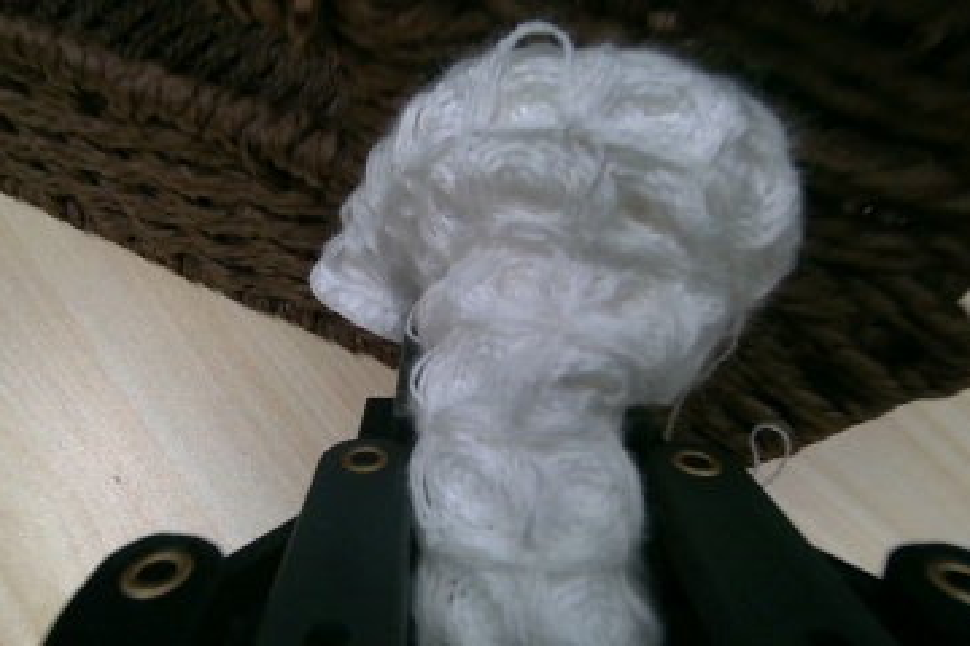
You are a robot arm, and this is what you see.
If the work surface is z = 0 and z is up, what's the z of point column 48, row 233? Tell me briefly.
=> Relative to the work surface, the height of point column 48, row 233 is 0.0 centimeters.
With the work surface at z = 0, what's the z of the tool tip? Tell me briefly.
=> To bring its tips level with the work surface, the hand must descend 3.7 centimeters.
